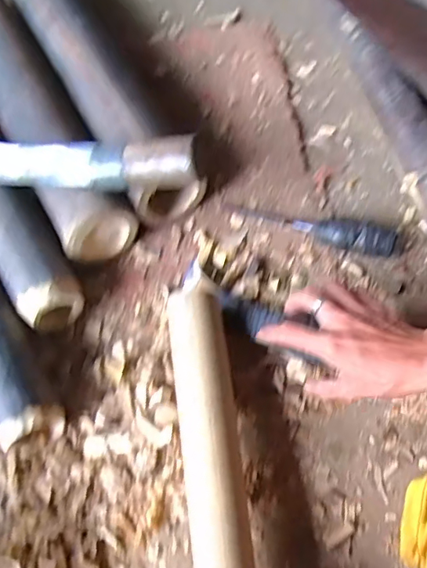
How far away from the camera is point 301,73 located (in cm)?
69.3

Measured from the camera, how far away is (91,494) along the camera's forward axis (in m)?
0.482

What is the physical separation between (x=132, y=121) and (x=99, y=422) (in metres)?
0.312

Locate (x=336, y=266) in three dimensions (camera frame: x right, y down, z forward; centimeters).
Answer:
(13.6, -1.8, 56.5)

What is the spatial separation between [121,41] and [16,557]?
61.8cm

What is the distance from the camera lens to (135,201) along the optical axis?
0.548 m

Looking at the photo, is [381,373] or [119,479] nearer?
[381,373]

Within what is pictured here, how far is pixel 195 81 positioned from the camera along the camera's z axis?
0.691 metres

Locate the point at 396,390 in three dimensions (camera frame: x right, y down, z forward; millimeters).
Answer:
(145, 84, 393)

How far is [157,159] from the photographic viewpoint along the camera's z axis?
0.500 metres

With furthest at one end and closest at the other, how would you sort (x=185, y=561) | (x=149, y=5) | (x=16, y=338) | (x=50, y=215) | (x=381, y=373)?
(x=149, y=5) > (x=50, y=215) > (x=16, y=338) > (x=185, y=561) > (x=381, y=373)

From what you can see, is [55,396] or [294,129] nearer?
[55,396]

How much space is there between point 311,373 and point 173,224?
0.747 feet

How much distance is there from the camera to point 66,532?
0.460 metres

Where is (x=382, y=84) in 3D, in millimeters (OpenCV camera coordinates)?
(194, -224, 600)

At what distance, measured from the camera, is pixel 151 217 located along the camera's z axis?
0.573 metres

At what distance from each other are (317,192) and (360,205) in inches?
2.05

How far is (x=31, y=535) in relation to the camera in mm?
458

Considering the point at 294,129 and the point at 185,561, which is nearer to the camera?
the point at 185,561

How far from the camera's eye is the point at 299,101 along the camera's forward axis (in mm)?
669

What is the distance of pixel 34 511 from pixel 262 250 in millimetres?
345

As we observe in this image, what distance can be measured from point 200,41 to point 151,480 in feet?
1.780

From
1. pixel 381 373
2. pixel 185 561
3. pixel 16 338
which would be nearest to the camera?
pixel 381 373
